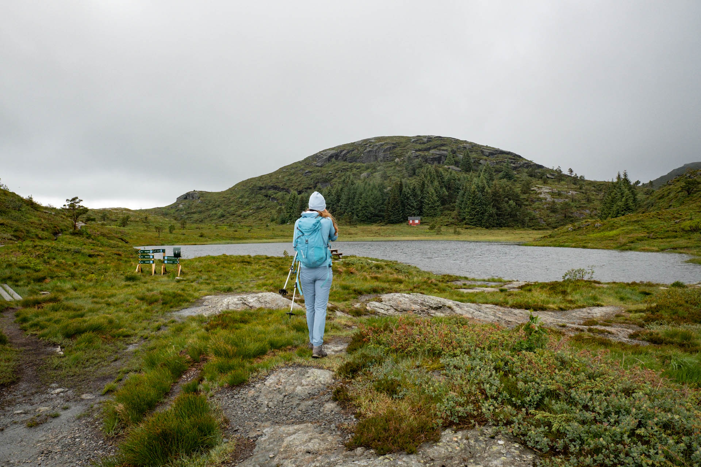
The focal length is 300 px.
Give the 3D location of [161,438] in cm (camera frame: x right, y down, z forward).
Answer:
(-269, 293, 432)

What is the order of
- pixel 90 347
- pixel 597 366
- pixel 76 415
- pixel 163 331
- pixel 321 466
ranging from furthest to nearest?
pixel 163 331 → pixel 90 347 → pixel 76 415 → pixel 597 366 → pixel 321 466

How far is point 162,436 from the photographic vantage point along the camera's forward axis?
14.3 feet

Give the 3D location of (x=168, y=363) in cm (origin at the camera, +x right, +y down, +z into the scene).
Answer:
(-428, 307, 714)

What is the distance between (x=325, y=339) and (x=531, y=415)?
5708 mm

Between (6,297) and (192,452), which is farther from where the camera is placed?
(6,297)

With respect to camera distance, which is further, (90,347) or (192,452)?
(90,347)

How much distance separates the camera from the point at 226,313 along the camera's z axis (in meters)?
11.2

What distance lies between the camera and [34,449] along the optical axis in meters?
4.77

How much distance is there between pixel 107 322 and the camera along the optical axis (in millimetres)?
10328

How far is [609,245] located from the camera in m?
65.3

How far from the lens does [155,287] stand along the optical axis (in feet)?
53.7

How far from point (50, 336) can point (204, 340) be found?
5.04m

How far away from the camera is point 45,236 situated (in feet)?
94.0

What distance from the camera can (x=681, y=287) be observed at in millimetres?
22234

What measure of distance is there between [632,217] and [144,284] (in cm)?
10316

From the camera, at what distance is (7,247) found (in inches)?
768

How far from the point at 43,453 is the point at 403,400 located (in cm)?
562

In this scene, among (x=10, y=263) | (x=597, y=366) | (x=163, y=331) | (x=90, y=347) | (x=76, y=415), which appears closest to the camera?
(x=597, y=366)

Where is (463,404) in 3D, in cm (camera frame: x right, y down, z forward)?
(167, 253, 450)

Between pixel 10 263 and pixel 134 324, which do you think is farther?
pixel 10 263

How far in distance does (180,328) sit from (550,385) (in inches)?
415

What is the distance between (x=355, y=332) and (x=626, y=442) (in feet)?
20.8
